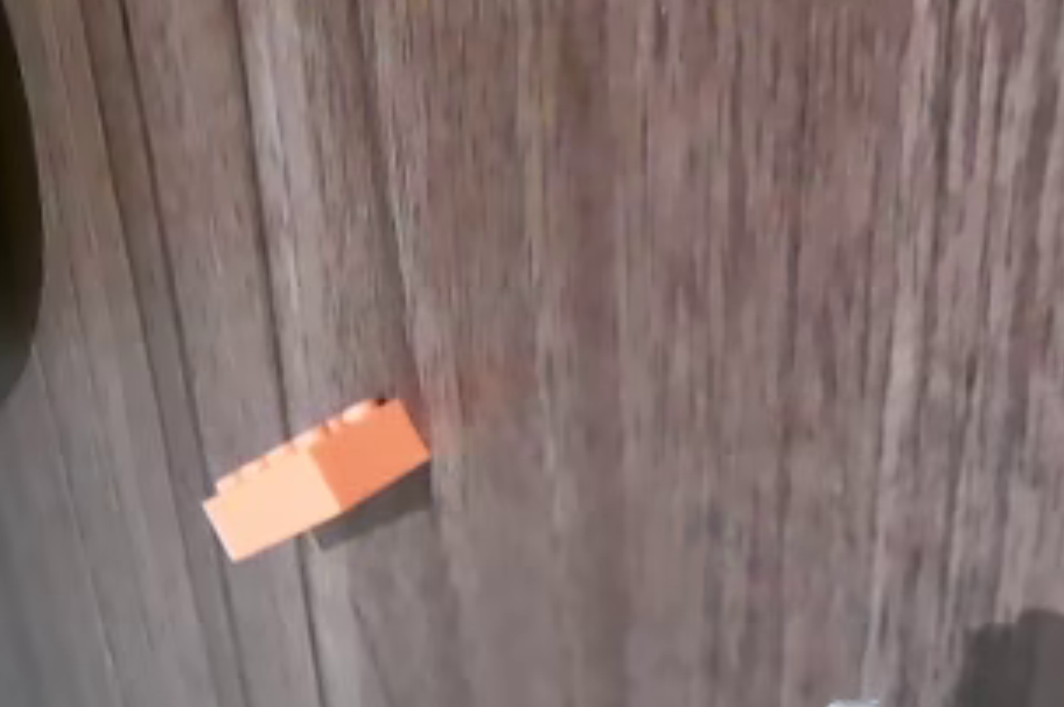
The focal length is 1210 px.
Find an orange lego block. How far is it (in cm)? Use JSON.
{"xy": [281, 495], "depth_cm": 17.5}
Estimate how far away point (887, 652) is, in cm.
13.8
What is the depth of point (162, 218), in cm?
20.0
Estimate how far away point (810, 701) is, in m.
0.149
